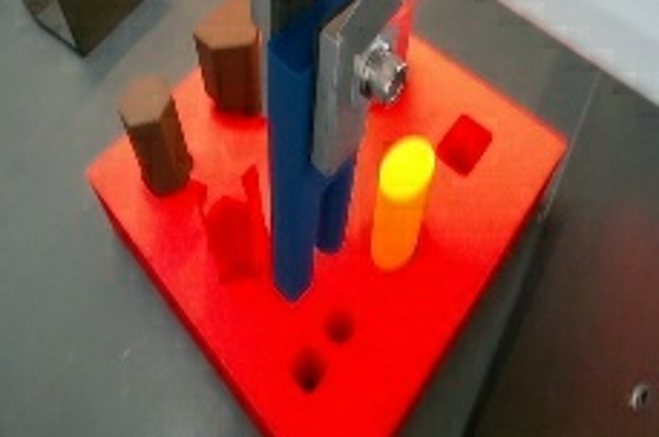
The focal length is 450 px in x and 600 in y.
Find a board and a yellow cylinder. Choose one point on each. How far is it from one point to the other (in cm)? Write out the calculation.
Board: pixel (398, 403), depth: about 22.6 cm
Yellow cylinder: pixel (401, 202), depth: about 22.1 cm
Gap in the image plane: about 7.6 cm
Depth gap = 22.6 - 22.1 = 0.5 cm
Distance = sqrt(gap in the image plane^2 + depth gap^2) = sqrt(7.6^2 + 0.5^2) = 7.6 cm
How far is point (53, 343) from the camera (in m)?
0.310
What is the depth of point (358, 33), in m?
0.110
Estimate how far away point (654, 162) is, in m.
0.231
